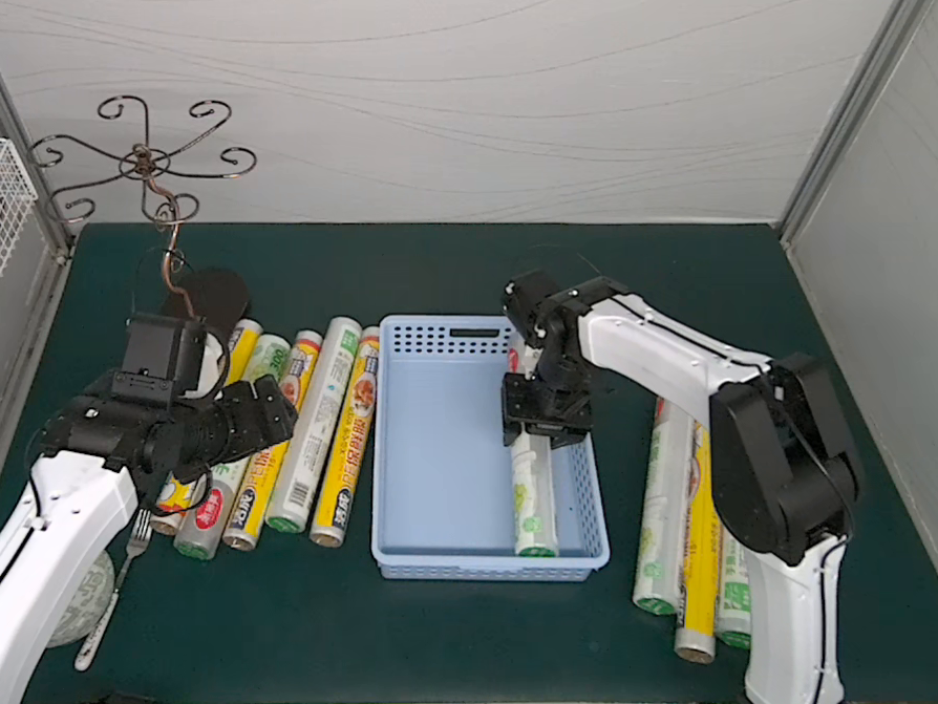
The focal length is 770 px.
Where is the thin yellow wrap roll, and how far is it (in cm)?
(336, 500), 90.2 cm
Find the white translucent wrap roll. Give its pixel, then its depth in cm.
(289, 514), 88.8 cm
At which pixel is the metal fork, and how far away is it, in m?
(143, 525), 0.910 m
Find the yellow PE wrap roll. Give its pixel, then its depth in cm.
(263, 476), 92.1 cm
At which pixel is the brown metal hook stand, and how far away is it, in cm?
(148, 167), 86.2 cm
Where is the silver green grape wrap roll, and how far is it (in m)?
(208, 531), 0.877 m
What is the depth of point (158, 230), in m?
0.930
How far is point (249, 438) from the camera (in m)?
0.714
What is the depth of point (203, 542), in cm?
87.1
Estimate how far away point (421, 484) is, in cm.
94.1
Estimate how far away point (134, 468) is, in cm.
54.1
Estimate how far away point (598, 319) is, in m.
0.705
